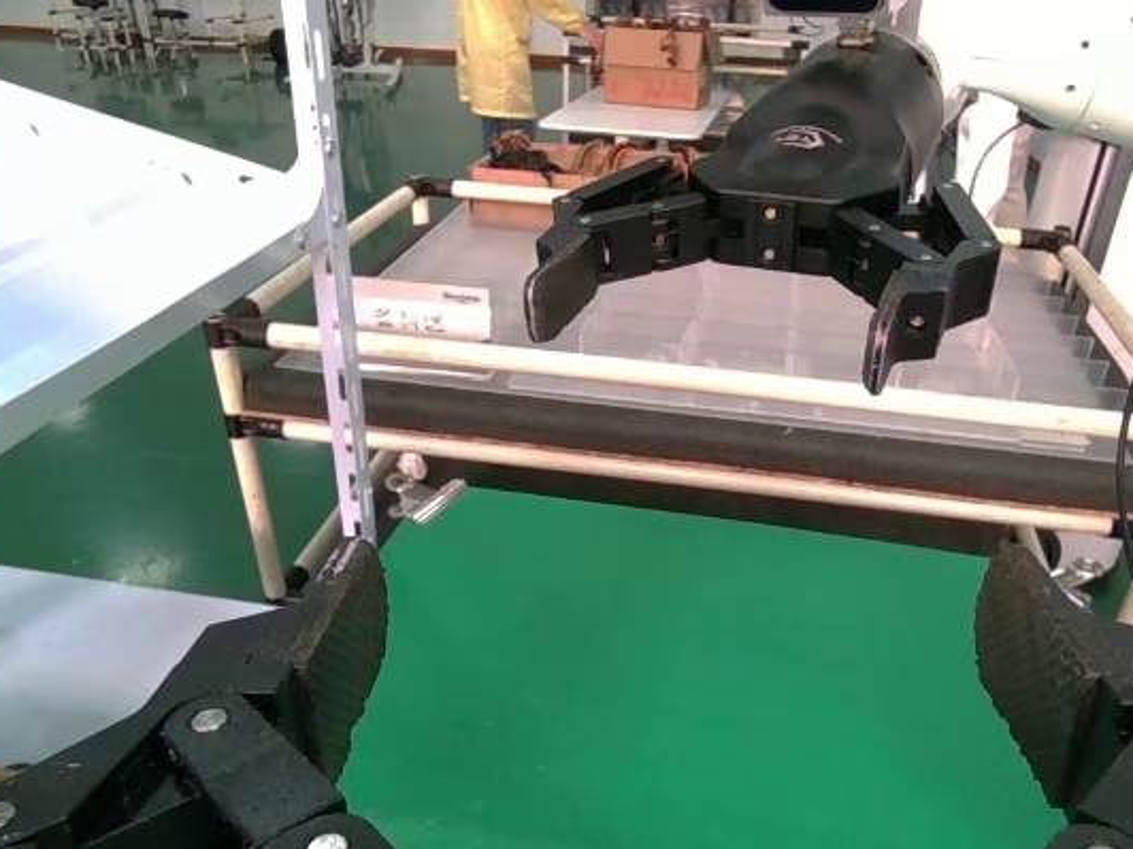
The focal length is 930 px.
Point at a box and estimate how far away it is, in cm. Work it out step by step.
Location: (663, 62)
Edges: (603, 63), (711, 71)
Span in the image = √((711 − 603)² + (71 − 63)²) = 108 px
Real span ≈ 39.8 cm
Depth = focal length × real span ÷ span in the image = 930 × 39.8 ÷ 108 = 342.7 cm
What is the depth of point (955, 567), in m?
0.796
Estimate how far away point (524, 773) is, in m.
0.585
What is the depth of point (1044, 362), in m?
1.140
